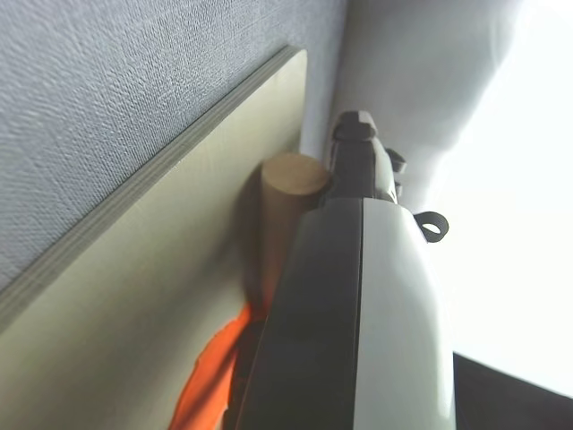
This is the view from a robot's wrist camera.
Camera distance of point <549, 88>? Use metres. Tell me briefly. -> 0.182 m from the camera.
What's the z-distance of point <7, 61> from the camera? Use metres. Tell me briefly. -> Close to 0.036 m.
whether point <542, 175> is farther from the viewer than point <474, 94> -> Yes.
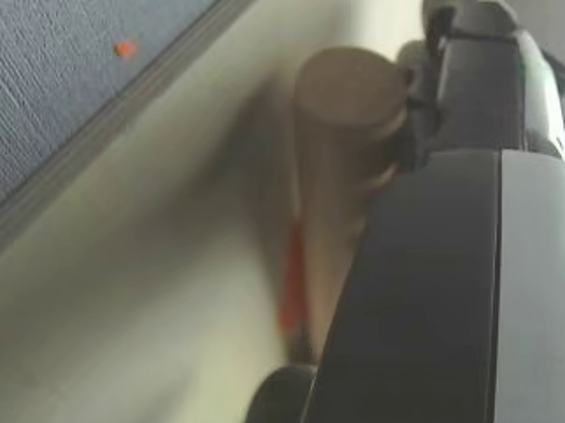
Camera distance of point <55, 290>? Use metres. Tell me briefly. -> 0.108 m from the camera.
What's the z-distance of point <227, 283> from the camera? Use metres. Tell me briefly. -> Close to 0.170 m.
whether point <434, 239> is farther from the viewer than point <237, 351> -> No.
